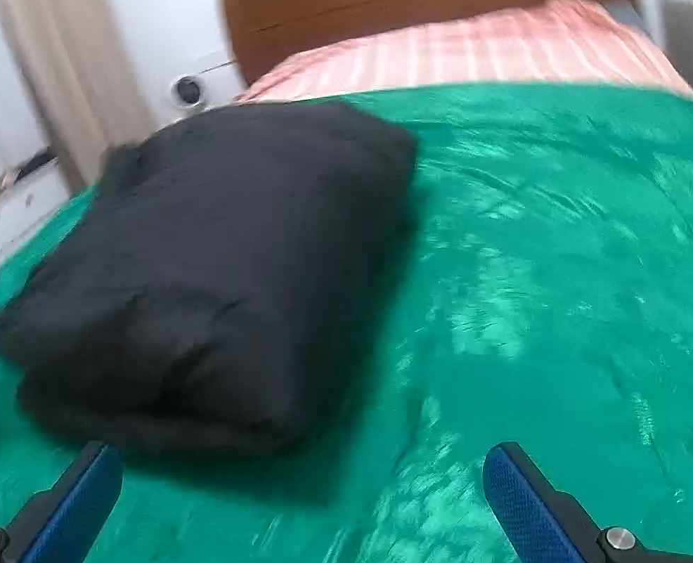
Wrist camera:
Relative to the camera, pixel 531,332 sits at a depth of 11.4 in.
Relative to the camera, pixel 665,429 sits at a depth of 7.7 in.
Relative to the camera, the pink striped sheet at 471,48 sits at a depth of 51.2 in.
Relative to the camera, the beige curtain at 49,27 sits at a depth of 66.9 in.
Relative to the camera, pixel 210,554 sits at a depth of 7.8 in.
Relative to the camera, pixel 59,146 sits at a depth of 77.3 in.
